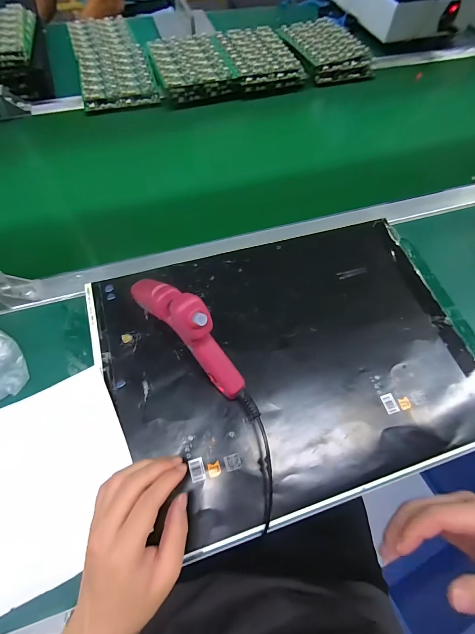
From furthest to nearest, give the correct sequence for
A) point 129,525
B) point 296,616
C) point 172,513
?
1. point 296,616
2. point 172,513
3. point 129,525

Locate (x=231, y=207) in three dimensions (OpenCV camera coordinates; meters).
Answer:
(-0.024, -0.411, 1.170)

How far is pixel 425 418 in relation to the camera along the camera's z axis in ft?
1.289

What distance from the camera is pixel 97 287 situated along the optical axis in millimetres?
428

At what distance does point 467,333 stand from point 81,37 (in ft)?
3.373

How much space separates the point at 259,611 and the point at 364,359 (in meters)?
0.323

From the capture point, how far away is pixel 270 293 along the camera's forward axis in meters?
0.446

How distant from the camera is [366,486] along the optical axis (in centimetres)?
35.7

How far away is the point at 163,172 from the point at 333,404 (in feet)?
3.374

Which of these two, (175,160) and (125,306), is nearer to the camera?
(125,306)

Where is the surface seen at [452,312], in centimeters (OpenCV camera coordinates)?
(32.2, -0.6, 46.5)

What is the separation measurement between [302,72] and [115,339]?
704mm

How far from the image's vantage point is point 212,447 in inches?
14.38

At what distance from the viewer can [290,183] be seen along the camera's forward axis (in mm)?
1085

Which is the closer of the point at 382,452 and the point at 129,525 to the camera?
the point at 129,525

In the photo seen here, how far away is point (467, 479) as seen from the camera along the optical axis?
0.857m

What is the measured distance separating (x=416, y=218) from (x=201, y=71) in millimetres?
519

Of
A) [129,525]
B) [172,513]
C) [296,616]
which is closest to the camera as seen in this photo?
[129,525]

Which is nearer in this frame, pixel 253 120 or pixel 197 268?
pixel 197 268

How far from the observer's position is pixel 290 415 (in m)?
0.386

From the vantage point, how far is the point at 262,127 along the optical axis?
3.526 ft

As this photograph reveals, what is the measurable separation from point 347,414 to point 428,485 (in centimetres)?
88.5

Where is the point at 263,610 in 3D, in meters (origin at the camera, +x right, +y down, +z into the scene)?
(0.030, 0.337, 0.356)
